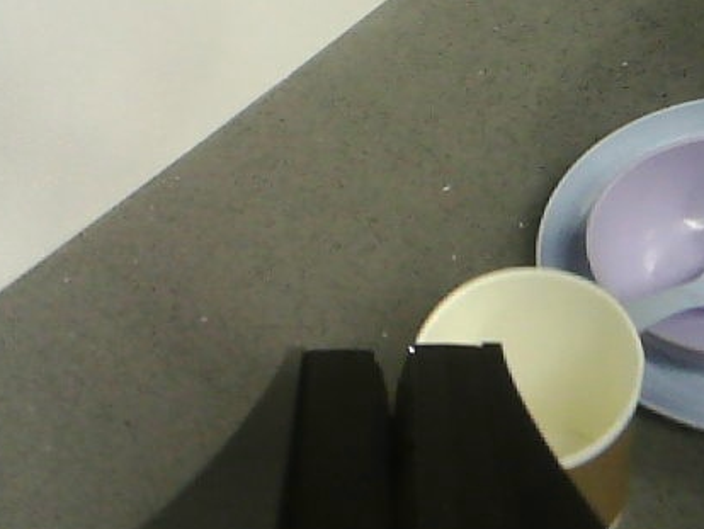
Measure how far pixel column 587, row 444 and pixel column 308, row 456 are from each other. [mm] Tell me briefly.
roughly 259mm
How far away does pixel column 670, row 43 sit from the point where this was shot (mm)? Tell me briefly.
Somewhere near 581mm.
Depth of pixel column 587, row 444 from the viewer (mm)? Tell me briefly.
Pixel column 587, row 444 sits about 333mm away.
